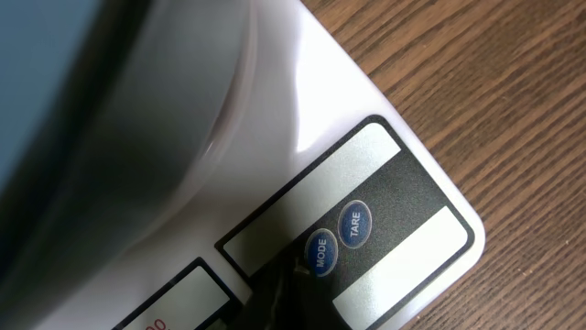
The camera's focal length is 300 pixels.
is the button near (x=354, y=221) over 2.6cm wide
[A] Yes
[B] No
[B] No

What's the biggest dimension of the button near (x=354, y=221)?
1.5cm.

What's the distance to the button near (x=354, y=221) from the camera position?
[A] 9.6cm
[B] 14.0cm
[A] 9.6cm

